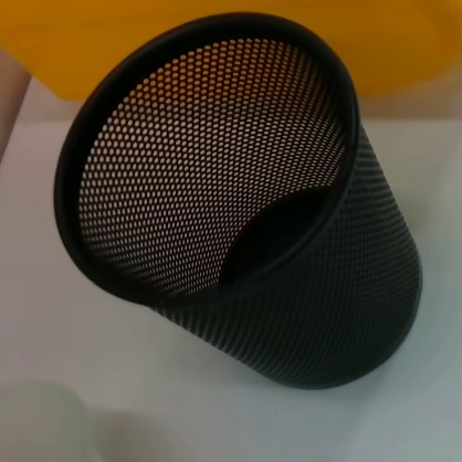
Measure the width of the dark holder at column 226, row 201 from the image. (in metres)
0.079
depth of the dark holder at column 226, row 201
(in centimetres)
25.2
